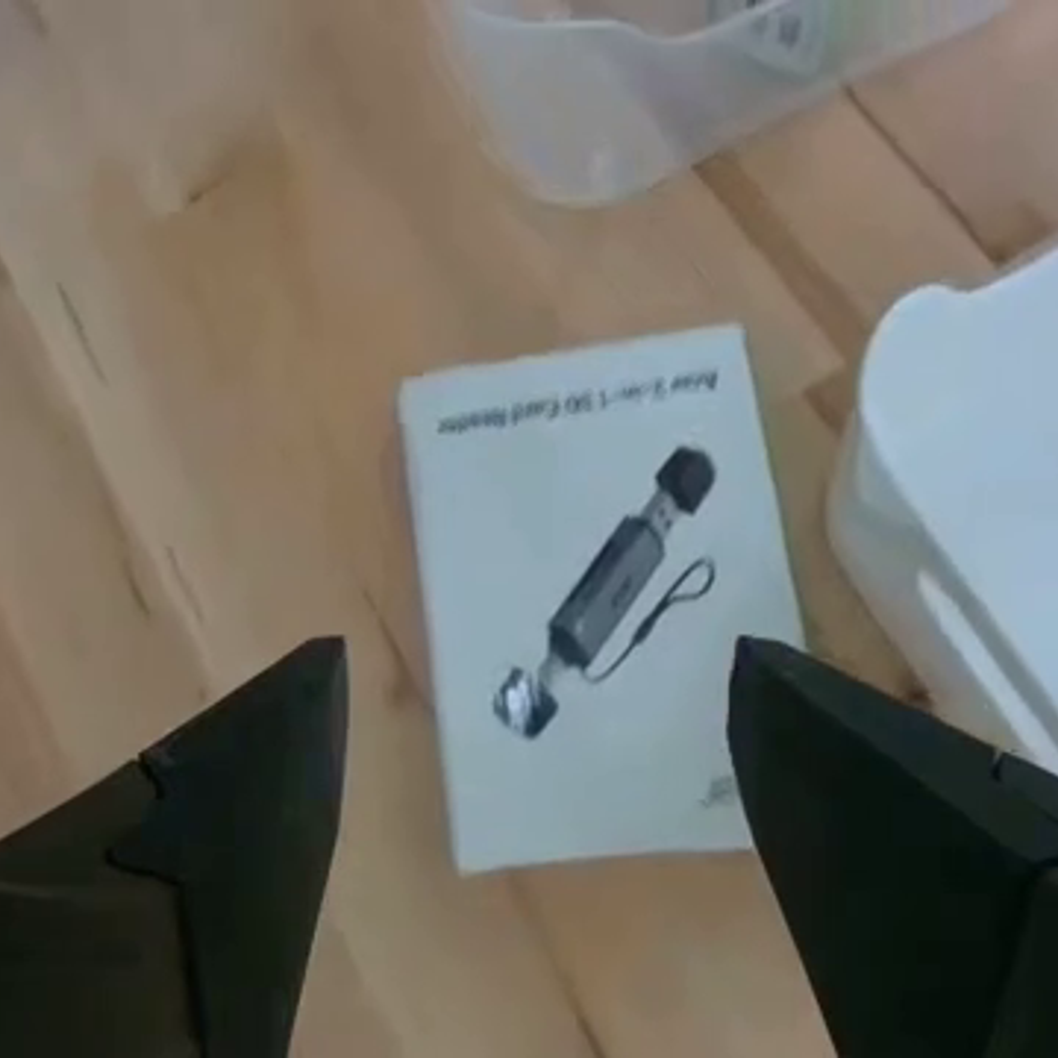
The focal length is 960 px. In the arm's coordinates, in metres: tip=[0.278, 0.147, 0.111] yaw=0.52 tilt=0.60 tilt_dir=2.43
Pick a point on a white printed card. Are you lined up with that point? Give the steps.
White printed card: at (595, 598)
Going straight down, the gripper lands at: (621, 710)
Gap right in the image ≈ -0.005 m
Gap up in the image ≈ 0.025 m
Image right, in the arm's axes = (cos(yaw), sin(yaw)) = (cos(0.52), sin(0.52)) = (0.868, 0.497)
Image up, in the arm's axes = (-sin(yaw), cos(yaw)) = (-0.497, 0.868)
Move = gap right * image right + gap up * image up = -0.005 * (0.868, 0.497) + 0.025 * (-0.497, 0.868) = (-0.017, 0.019) m
New position = tip + move = (0.278, 0.147) + (-0.017, 0.019) = (0.261, 0.166) m
Length of the move = sqrt((-0.017)^2 + 0.019^2) = 0.025 m
Lined up (within 0.02 m)? 0.025 >= 0.02, so no
